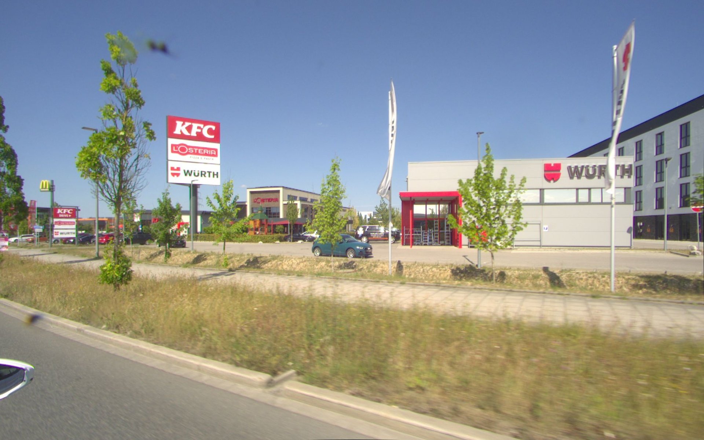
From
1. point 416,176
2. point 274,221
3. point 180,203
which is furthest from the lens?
point 274,221

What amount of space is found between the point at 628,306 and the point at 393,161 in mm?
7961

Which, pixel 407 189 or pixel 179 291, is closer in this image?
pixel 179 291

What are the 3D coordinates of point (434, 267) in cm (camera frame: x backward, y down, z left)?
(-1728, 187, -392)

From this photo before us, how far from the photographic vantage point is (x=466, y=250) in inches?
1028

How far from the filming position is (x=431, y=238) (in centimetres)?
3296

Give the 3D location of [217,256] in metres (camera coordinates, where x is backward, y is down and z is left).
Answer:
(-27.14, 2.12, 10.18)

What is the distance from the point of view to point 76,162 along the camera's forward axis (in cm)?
771

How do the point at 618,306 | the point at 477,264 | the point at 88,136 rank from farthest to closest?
1. the point at 477,264
2. the point at 88,136
3. the point at 618,306

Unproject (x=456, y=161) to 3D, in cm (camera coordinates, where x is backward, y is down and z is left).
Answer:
(-2871, -502, -831)

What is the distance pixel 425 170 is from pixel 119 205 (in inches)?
950

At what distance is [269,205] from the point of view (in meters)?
69.9

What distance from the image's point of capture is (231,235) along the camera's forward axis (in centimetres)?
2043

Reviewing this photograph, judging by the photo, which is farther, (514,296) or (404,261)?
(404,261)

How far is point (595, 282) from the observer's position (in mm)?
13423

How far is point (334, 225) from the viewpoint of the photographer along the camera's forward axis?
53.0ft

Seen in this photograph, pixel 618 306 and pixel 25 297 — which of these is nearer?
pixel 618 306

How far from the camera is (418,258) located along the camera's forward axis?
841 inches

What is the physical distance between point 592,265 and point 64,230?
49106 millimetres

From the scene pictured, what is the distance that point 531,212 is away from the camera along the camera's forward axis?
2778 cm

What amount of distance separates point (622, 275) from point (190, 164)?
198 feet

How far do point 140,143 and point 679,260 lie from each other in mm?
24264

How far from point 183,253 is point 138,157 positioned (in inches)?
959
